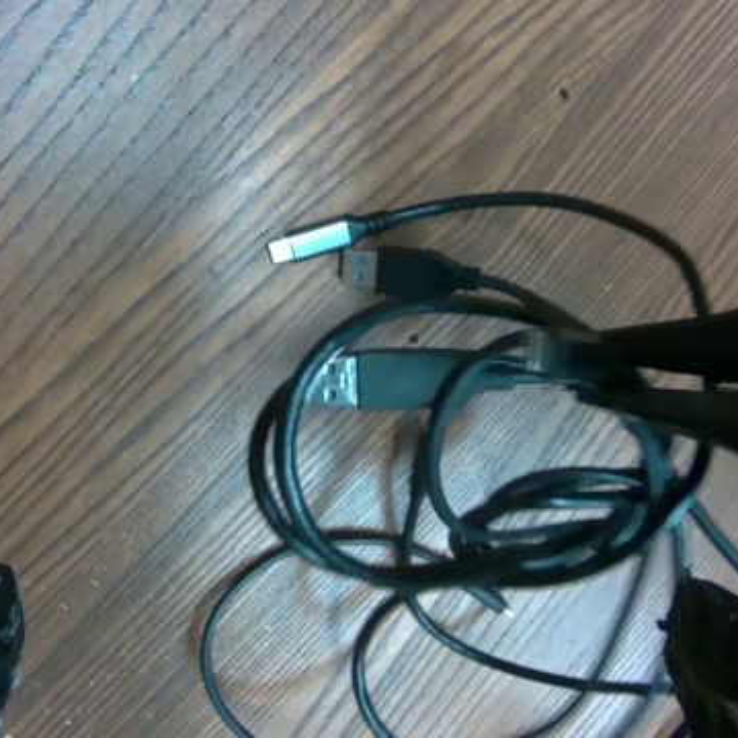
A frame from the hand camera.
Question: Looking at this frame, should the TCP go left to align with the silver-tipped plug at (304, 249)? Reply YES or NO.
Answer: YES

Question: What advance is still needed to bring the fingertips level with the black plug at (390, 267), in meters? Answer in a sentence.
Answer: Measured along the approach axis, the fingertips are short of the black plug at (390, 267) by 0.163m.

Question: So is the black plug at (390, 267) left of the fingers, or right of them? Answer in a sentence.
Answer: Compared with the jaws, the black plug at (390, 267) is off to the right.

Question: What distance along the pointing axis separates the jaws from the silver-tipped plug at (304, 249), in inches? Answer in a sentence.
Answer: The fingertips would draw even with the silver-tipped plug at (304, 249) after a forward move of 6.2in.

